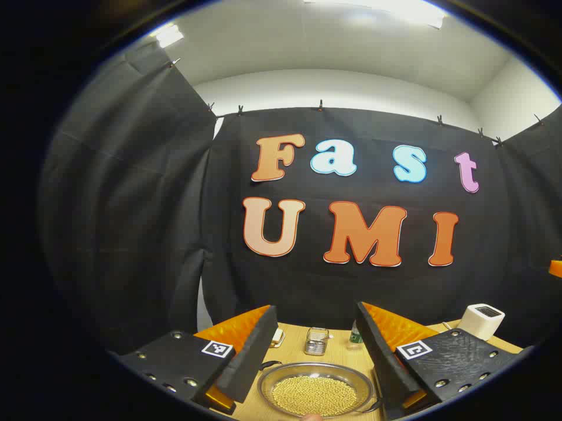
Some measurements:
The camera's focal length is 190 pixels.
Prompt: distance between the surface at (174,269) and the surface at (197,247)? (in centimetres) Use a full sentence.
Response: The segment joining the surface at (174,269) and the surface at (197,247) has a length of 18.9 cm.

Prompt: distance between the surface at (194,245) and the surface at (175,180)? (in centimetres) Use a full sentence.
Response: The segment joining the surface at (194,245) and the surface at (175,180) has a length of 37.0 cm.

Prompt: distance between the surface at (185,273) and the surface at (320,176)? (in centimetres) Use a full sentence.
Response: The segment joining the surface at (185,273) and the surface at (320,176) has a length of 86.4 cm.

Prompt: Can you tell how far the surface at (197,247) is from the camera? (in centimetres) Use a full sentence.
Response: The surface at (197,247) has a depth from the camera of 88.7 cm.

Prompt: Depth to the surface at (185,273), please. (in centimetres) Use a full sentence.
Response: The picture puts the surface at (185,273) at a depth of 79.4 cm.

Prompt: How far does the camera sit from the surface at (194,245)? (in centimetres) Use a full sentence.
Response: The surface at (194,245) appears at a camera distance of 86.9 cm.

